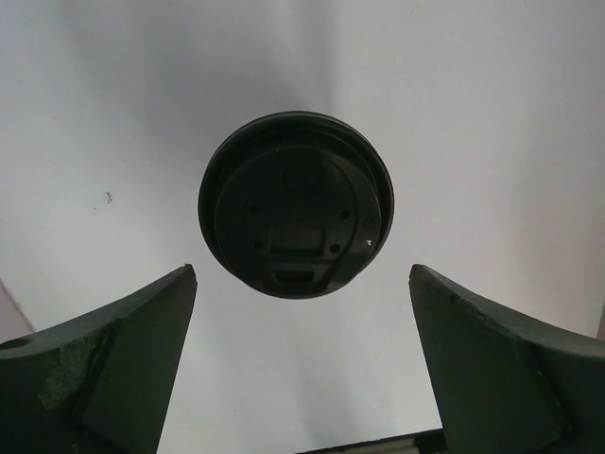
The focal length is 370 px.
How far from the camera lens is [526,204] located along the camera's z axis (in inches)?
10.97

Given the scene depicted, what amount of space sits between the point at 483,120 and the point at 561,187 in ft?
0.289

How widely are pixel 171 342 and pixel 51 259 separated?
20.6 centimetres

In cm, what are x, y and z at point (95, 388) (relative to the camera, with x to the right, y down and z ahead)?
(-4.5, 3.4, 7.9)

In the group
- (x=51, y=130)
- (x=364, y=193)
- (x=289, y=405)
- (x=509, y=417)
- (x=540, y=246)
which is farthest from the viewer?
(x=289, y=405)

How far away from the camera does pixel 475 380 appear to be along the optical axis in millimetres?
93

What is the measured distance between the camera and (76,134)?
9.10 inches

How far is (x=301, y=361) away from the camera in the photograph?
13.31 inches

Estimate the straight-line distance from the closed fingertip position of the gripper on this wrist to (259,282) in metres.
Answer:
0.028

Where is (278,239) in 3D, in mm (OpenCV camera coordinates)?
(-12, 4, 162)

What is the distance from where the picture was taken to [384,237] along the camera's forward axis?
0.569 ft

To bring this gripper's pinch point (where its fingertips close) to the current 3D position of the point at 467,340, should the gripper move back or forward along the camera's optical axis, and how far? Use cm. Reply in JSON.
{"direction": "back", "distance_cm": 5.2}

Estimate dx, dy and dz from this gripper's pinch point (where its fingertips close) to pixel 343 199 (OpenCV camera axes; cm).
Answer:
(1.8, -3.1, 0.6)

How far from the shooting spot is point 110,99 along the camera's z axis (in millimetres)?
223

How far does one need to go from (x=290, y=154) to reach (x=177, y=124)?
0.402ft

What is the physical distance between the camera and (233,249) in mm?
161

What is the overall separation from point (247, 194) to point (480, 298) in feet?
0.306

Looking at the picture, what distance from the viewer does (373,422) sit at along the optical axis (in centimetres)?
38.9

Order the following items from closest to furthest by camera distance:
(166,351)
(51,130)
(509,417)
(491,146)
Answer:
1. (509,417)
2. (166,351)
3. (51,130)
4. (491,146)

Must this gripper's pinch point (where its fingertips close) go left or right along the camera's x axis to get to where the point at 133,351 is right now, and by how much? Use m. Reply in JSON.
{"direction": "left", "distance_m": 0.043}

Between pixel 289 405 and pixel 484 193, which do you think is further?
pixel 289 405

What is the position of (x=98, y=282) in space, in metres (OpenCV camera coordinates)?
(-0.159, 0.040, 0.282)

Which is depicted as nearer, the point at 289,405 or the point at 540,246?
the point at 540,246

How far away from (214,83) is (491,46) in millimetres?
171

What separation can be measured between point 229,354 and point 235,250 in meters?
0.197

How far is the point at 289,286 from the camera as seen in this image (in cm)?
17.1

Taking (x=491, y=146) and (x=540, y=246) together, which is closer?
(x=491, y=146)
